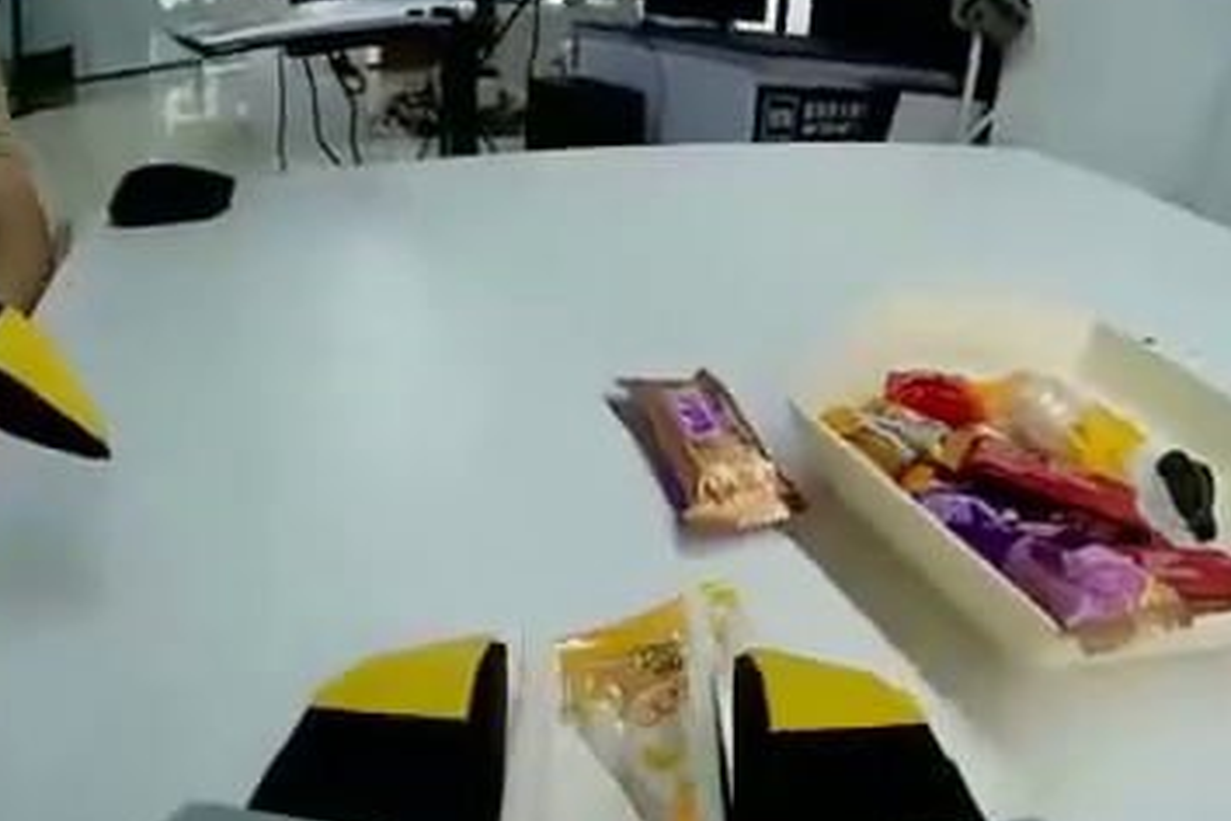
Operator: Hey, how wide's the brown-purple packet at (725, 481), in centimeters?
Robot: I'd say 3.2 cm.
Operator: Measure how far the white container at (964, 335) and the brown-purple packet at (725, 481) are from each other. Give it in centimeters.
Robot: Roughly 15.1 cm in a straight line.
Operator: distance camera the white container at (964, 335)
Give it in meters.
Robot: I'd say 0.296 m.
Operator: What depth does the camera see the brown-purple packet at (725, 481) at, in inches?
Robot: I'd estimate 8.6 in.
